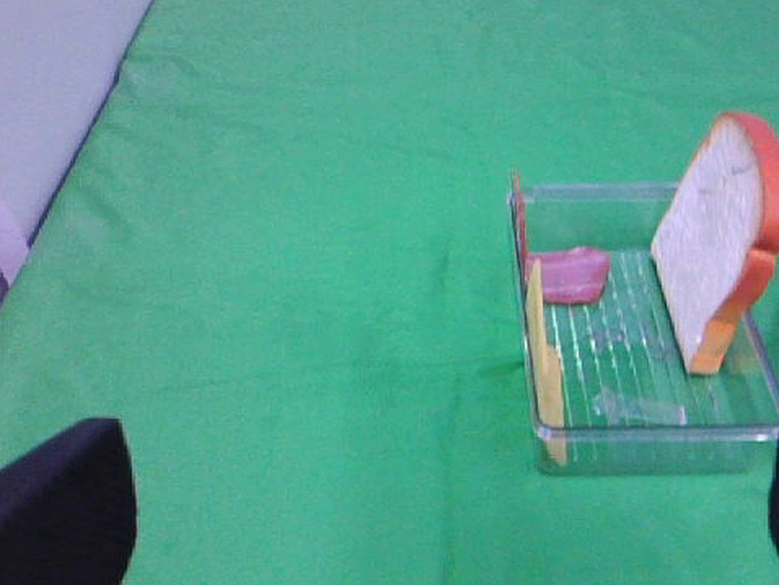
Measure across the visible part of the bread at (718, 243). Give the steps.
Real size ≈ 13.6 cm
Opposite edges: (675, 331), (773, 134)
Size in pixels = √((773 - 675)² + (331 - 134)²) = 220 px
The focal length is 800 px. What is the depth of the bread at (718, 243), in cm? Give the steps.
Depth = focal length · real size / size in pixels = 800 · 13.6 / 220 = 49.5 cm
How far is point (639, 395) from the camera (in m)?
0.48
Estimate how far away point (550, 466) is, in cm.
44.2
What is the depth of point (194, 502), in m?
0.43
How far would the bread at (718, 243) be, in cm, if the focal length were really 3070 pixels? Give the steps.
Depth = focal length · real size / size in pixels = 3070 · 13.6 / 220 = 189.8 cm
